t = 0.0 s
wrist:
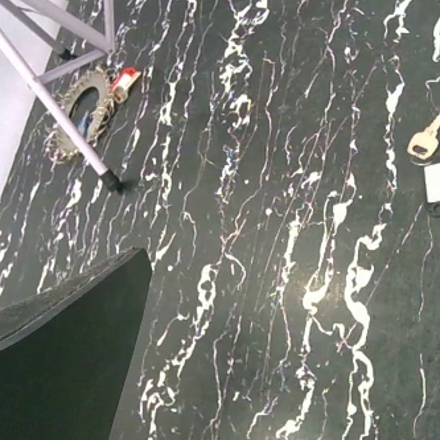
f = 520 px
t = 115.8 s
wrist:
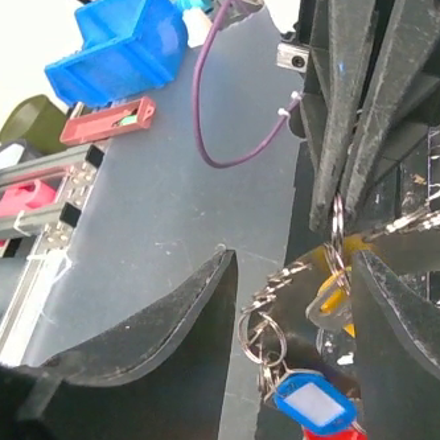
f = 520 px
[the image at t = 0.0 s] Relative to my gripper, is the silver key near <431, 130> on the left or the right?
Right
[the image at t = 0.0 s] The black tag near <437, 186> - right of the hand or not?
Yes
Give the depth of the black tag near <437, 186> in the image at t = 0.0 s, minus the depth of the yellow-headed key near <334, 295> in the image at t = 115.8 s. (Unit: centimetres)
22.3 cm
